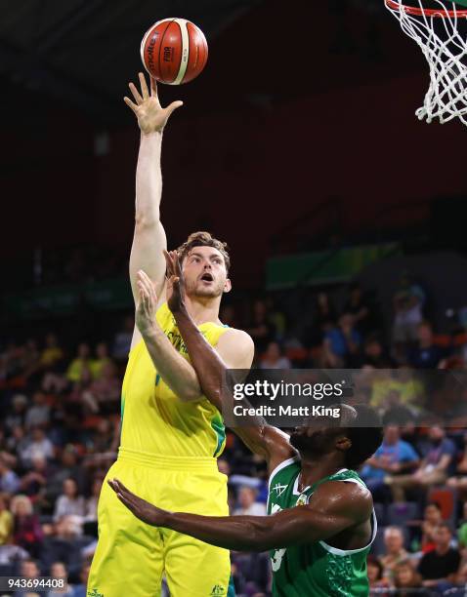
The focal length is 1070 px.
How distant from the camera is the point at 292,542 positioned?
3.72 m

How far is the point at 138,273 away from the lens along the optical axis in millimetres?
4551

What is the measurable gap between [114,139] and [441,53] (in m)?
16.3

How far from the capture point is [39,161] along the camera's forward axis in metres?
22.3

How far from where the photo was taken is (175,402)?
4.63 m

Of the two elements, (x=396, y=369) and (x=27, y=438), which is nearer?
(x=396, y=369)

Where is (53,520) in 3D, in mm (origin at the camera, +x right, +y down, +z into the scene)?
(-1885, 2324, 11148)

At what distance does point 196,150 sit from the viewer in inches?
811

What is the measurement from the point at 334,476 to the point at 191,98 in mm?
17008

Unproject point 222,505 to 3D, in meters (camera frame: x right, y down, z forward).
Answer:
(-0.05, 0.91, 4.66)

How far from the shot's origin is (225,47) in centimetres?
1947

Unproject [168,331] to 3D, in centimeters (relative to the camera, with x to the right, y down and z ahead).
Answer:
(-29, 15, 482)

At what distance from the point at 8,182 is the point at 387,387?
14.7 metres

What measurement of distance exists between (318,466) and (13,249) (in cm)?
1888

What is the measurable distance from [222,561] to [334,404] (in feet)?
3.29

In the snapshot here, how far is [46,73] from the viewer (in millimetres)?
18375

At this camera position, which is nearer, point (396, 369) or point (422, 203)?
point (396, 369)

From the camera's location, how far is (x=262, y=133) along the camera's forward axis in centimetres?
1969

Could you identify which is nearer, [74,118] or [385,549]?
[385,549]

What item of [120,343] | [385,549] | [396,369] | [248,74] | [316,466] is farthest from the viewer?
[248,74]

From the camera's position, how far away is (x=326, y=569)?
3902mm

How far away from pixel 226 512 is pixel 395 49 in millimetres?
14137

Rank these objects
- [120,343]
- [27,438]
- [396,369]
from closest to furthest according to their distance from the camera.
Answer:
[396,369] → [27,438] → [120,343]
